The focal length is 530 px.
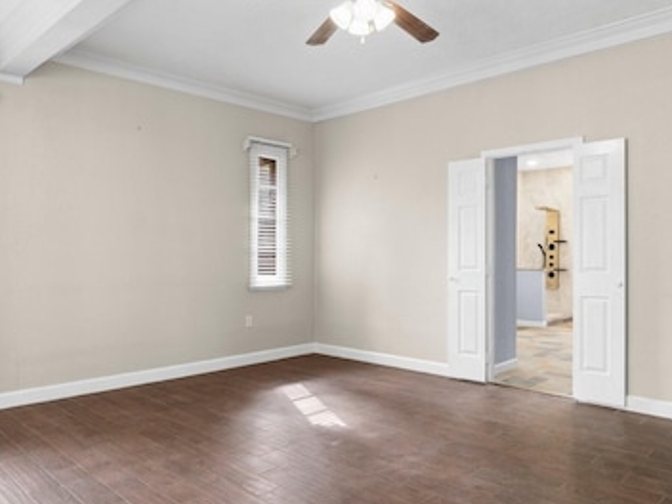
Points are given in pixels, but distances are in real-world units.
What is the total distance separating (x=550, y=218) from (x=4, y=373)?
8.37 metres

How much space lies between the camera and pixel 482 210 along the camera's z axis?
4959mm

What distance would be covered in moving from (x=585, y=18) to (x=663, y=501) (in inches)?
129

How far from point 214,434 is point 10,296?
83.2 inches

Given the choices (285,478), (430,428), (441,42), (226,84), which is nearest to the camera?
(285,478)

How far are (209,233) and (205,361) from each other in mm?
1315

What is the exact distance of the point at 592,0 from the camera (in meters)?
3.65

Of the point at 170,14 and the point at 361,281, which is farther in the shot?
the point at 361,281

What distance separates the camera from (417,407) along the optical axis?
4178 mm

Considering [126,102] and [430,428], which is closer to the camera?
[430,428]

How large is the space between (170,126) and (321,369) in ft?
9.41

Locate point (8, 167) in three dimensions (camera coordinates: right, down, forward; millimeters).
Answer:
(-2600, -669, 4312)

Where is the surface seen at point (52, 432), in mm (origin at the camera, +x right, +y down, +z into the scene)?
(-1950, 1248, 3676)

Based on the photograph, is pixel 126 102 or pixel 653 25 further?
pixel 126 102

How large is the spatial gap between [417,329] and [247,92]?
10.1 feet

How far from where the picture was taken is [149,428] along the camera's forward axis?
3.75 meters

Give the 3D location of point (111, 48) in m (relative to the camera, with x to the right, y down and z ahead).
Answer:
(-1.88, -1.70, 4.55)

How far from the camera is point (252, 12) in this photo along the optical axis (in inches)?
150

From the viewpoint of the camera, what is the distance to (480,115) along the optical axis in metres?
4.99

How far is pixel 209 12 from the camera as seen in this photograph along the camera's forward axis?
3.83 metres

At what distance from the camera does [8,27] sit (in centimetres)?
391

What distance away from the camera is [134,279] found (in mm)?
4990

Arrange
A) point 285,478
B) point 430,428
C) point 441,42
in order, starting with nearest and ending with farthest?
point 285,478, point 430,428, point 441,42
